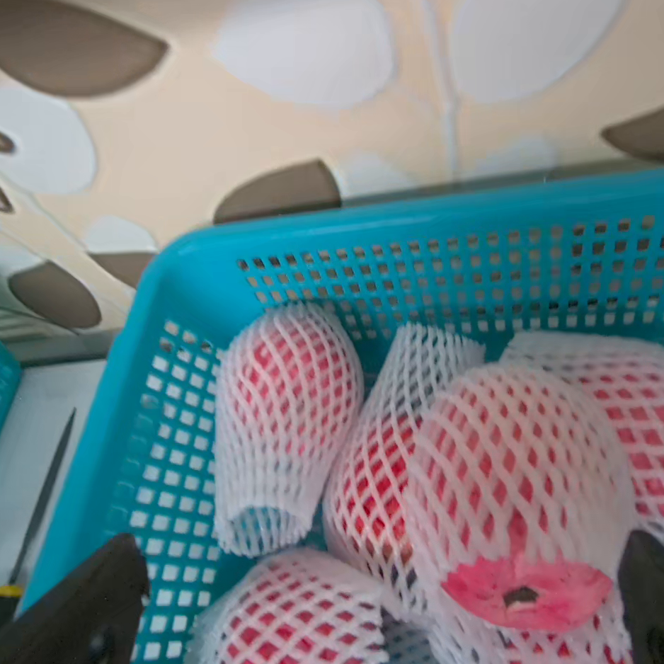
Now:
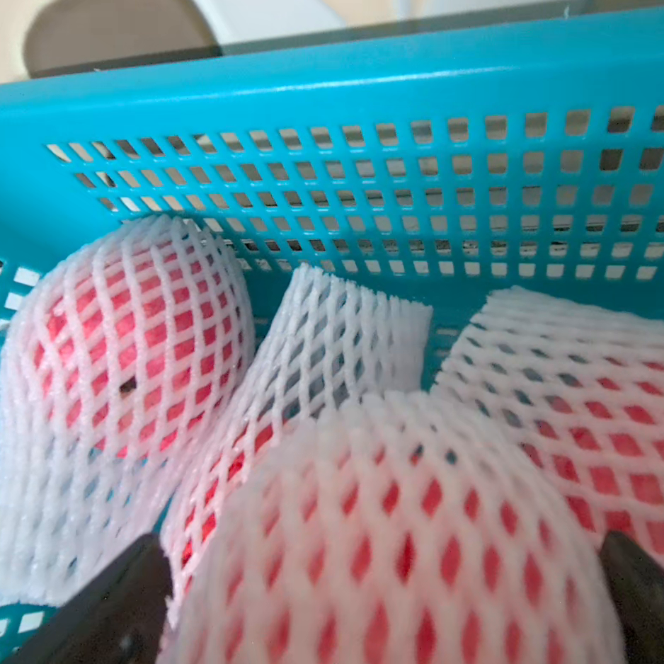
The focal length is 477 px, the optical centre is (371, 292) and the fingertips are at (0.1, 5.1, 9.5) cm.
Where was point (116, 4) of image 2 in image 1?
[285, 181]
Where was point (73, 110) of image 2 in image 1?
[258, 238]
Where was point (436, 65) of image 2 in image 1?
[478, 207]
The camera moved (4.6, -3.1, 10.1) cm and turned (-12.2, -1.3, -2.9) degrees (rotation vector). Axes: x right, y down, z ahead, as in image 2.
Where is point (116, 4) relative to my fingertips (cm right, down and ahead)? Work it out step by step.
Same point in image 1: (285, 181)
Lens distortion: small
Without the rotation = (285, 181) rotated by (12.2, 1.3, 2.9) degrees = (299, 63)
Shift in x = 299 - 116 = 183 px
Pixels from centre = 299 - 371 = -72 px
Depth = (focal length × move right - pixels from centre × move ahead) / shift = (477 × 4.6 - (-72) × 10.1) / 183 = (2194.2 - (-727.2)) / 183 = 2921.4 / 183 = 16.0 cm
Right of the camera ≈ -8.6 cm
Down from the camera ≈ -9.0 cm
Offset = (right, down, depth) - fingertips = (-8.6, -9.0, 16.0) - (0.1, 5.1, 9.5) = (-8.7, -14.1, 6.5) cm
Between the fingers? no
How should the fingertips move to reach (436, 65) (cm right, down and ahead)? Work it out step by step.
Same point in image 1: (478, 207)
Lens distortion: small
Without the rotation = (478, 207) rotated by (12.2, 1.3, 2.9) degrees = (504, 102)
Shift in x = 504 - 436 = 68 px
Pixels from centre = 504 - 371 = 133 px
Depth = (focal length × move right - pixels from centre × move ahead) / shift = (477 × 4.6 - 133 × 10.1) / 68 = (2194.2 - 1343.3) / 68 = 850.9 / 68 = 12.5 cm
Right of the camera ≈ 1.7 cm
Down from the camera ≈ -5.5 cm
Offset = (right, down, depth) - fingertips = (1.7, -5.5, 12.5) - (0.1, 5.1, 9.5) = (1.6, -10.6, 3.0) cm
Between the fingers? no
